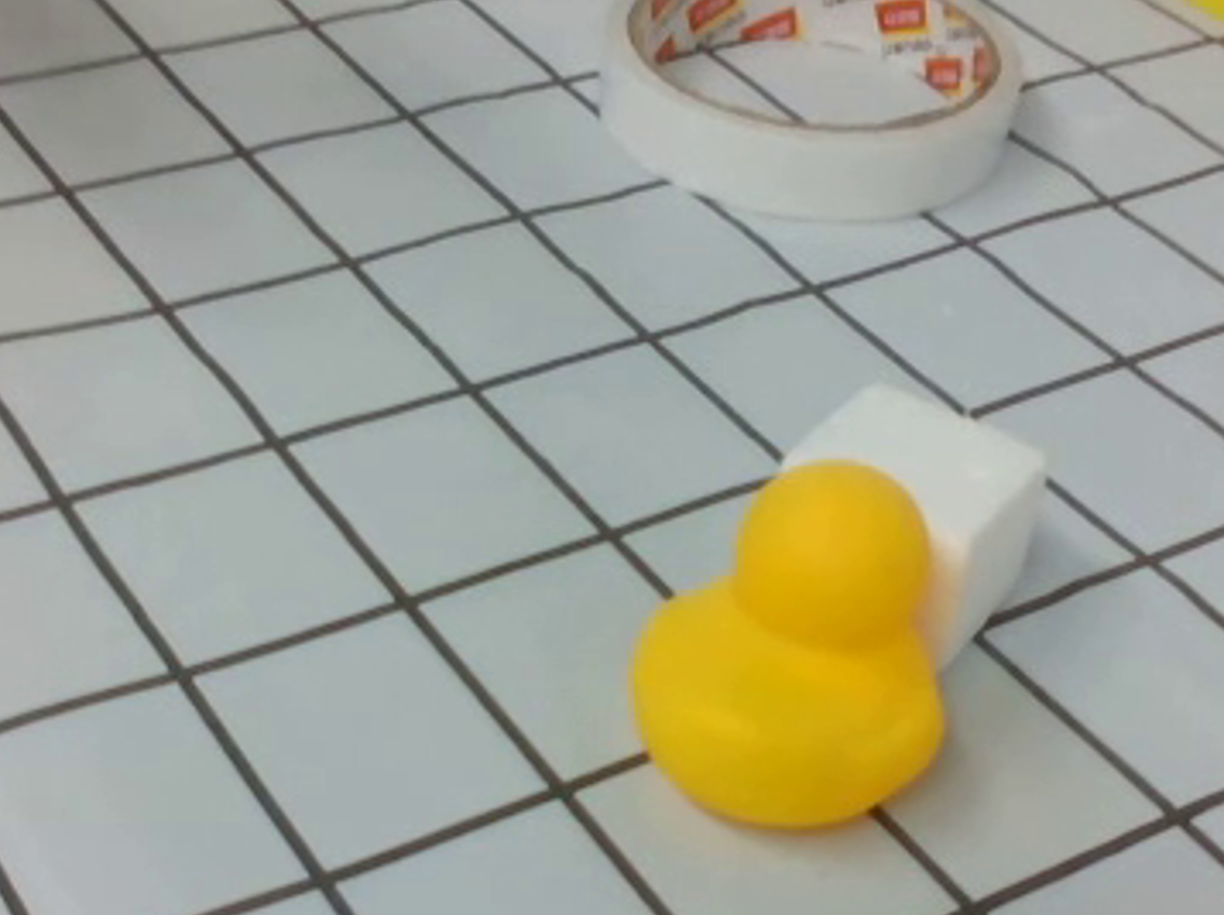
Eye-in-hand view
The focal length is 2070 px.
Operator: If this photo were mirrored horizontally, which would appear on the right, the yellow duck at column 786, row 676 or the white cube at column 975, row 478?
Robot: the yellow duck
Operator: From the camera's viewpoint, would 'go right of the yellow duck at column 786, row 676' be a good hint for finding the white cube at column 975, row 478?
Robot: yes
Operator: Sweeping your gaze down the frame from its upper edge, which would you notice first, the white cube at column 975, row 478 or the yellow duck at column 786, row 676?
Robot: the white cube
